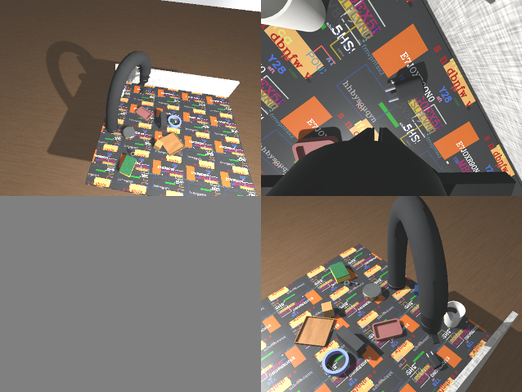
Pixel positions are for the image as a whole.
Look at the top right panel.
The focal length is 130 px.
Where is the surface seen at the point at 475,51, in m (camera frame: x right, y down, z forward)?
(0.116, -0.063, 0.180)

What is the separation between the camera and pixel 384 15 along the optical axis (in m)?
0.204

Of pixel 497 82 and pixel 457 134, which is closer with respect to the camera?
pixel 497 82

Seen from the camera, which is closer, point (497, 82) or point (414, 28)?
point (497, 82)

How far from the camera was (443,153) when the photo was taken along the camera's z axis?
26.9 cm

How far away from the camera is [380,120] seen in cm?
24.6

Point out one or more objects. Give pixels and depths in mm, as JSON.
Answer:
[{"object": "plug", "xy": [408, 89], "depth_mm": 210}]

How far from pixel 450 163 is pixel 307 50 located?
13.48 inches

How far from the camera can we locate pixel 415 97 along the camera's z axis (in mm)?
218

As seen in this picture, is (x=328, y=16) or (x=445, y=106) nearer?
(x=328, y=16)

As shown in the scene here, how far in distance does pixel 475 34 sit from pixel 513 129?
167mm

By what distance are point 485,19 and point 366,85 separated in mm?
179

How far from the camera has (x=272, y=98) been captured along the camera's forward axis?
227mm

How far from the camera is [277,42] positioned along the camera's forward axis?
0.206 meters

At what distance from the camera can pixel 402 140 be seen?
25.8 centimetres

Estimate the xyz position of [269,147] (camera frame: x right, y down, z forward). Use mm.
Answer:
(-231, 93, 249)

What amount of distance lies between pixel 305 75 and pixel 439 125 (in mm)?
255

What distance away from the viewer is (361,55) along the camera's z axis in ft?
0.710
